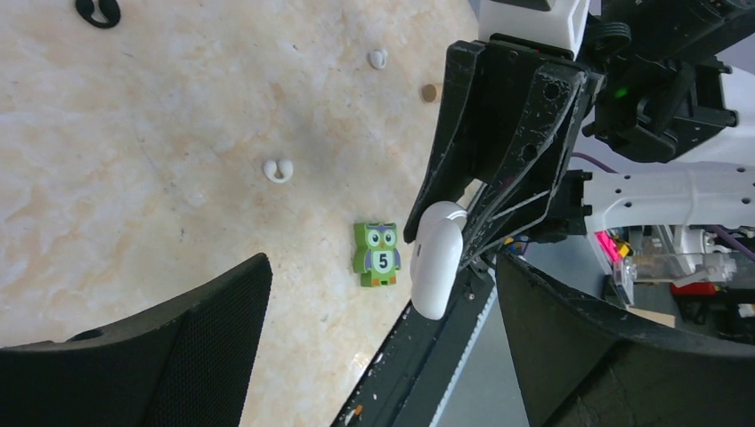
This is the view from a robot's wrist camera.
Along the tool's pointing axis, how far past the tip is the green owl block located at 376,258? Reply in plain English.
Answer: The along-axis distance from the fingertips to the green owl block located at 376,258 works out to 151mm.
